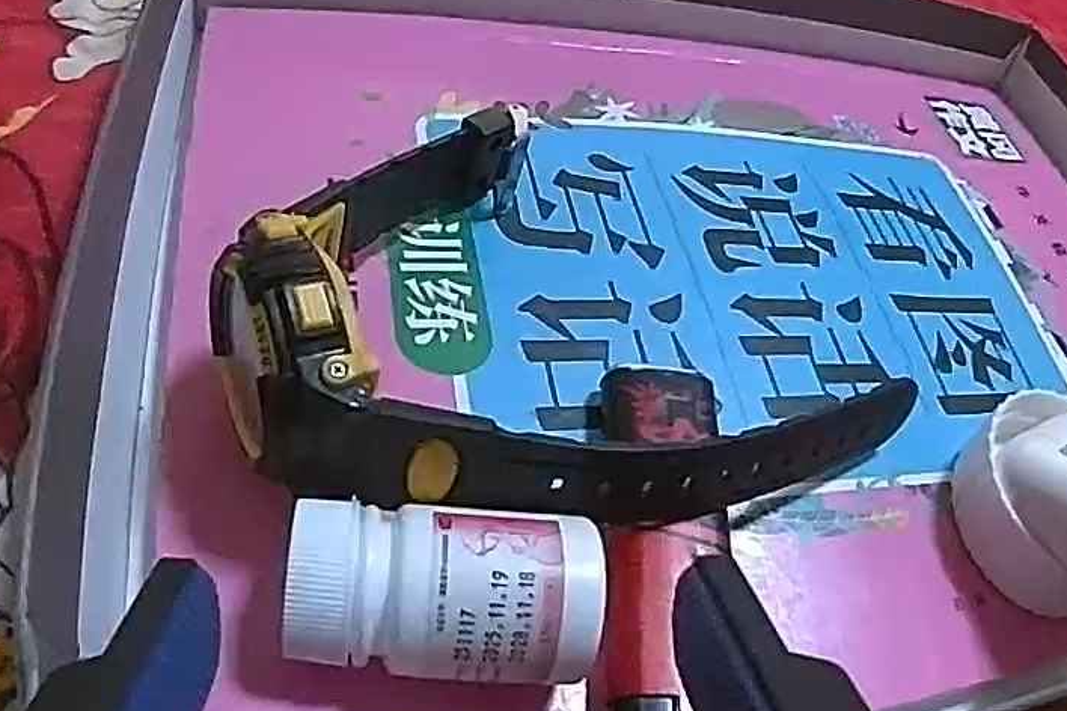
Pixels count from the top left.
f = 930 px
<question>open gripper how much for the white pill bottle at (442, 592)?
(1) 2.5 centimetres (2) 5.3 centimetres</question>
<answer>1</answer>
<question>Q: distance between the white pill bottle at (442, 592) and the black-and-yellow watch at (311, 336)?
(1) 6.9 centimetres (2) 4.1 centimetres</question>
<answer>2</answer>
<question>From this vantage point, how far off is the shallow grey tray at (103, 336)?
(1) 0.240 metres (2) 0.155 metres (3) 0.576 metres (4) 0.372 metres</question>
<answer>2</answer>
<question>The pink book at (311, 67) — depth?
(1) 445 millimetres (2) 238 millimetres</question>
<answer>2</answer>
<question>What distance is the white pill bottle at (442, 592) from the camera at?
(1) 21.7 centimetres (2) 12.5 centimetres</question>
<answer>2</answer>
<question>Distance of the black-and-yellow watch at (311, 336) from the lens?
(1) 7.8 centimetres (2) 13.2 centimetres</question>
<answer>2</answer>
